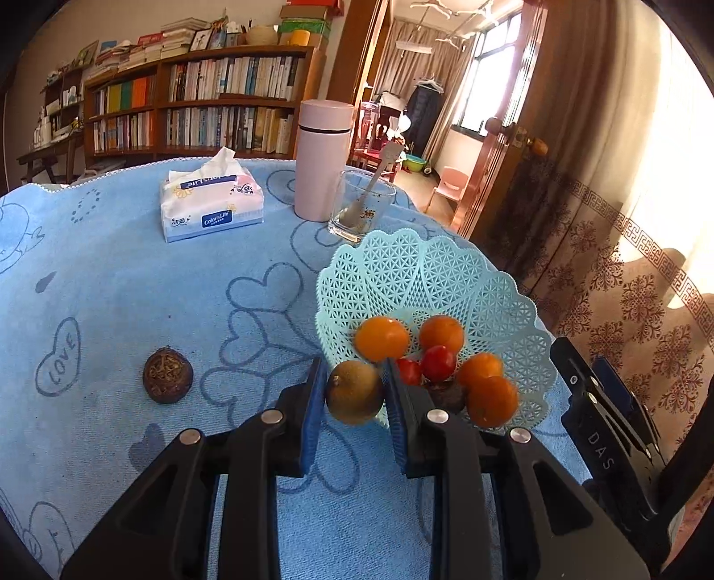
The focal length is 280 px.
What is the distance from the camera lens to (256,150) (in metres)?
1.10

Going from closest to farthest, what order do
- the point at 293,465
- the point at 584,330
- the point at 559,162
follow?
the point at 293,465, the point at 584,330, the point at 559,162

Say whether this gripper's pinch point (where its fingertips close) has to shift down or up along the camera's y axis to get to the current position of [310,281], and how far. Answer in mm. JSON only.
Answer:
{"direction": "up", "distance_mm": 47}

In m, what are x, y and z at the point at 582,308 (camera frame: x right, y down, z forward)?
(0.590, 0.037, 0.530)

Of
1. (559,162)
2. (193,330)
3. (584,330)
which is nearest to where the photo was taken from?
(193,330)

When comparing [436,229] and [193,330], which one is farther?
[436,229]

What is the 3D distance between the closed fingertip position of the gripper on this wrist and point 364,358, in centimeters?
8.2

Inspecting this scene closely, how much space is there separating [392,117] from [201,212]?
9.665ft

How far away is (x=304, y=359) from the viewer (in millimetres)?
204

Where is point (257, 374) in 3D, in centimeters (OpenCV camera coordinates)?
(-7.1, 5.9, 18.6)

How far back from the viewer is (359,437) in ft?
0.56

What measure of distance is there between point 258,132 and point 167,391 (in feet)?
4.09

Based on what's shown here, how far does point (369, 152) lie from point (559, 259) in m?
2.43

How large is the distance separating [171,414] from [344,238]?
269 mm

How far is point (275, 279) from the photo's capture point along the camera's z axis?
257 mm

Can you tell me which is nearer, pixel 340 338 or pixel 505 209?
pixel 340 338

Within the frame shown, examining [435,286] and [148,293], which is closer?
[148,293]

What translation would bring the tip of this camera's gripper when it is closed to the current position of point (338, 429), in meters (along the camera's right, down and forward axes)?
(-0.010, 0.057, 0.040)

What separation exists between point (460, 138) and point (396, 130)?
1349 millimetres

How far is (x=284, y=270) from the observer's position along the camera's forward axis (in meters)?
0.27

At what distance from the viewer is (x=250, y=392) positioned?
0.572 feet

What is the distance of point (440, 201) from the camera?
2904 mm

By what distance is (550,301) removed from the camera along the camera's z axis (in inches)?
29.87

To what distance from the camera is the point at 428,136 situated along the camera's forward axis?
12.513ft

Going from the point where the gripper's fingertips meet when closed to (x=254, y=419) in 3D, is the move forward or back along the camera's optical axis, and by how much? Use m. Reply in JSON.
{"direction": "back", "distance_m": 0.057}

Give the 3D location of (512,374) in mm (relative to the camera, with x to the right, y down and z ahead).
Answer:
(144, 73, 213)

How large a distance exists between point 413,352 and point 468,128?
4.15 m
